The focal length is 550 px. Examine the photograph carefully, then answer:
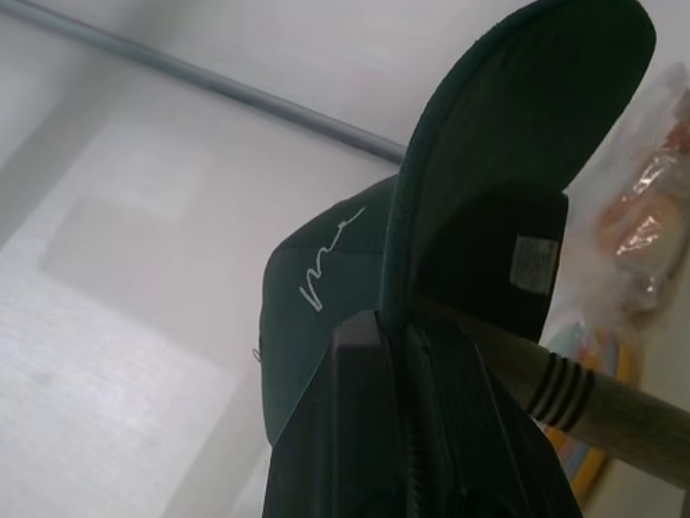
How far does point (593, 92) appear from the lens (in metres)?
0.121

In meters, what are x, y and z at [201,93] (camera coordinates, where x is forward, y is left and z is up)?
(0.882, 0.230, 0.266)

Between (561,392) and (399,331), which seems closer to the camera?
(399,331)

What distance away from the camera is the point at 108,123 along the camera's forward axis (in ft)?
2.814

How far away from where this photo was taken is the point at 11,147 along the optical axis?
82.8 centimetres

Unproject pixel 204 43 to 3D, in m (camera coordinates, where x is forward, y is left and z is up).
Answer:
(0.902, 0.230, 0.353)

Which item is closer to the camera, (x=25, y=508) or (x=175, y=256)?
(x=25, y=508)

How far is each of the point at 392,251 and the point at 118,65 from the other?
0.941m

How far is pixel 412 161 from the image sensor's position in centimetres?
8.6

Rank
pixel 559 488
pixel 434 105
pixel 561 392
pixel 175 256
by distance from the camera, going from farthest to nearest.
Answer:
pixel 175 256, pixel 561 392, pixel 434 105, pixel 559 488

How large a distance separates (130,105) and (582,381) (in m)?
0.881

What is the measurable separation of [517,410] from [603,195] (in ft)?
1.716

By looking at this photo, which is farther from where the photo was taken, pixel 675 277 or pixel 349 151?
pixel 349 151

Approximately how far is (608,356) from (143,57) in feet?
2.677

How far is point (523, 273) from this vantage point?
0.486ft

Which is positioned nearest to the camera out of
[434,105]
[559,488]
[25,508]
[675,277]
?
[559,488]

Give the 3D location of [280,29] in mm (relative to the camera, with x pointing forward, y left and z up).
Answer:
(880, 103, 366)

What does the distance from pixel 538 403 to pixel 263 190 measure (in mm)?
741

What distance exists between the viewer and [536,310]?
15.0 centimetres

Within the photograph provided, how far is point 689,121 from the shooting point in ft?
1.624

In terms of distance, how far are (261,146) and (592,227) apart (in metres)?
0.522

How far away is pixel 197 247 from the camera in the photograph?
804mm

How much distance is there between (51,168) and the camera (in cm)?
82.1
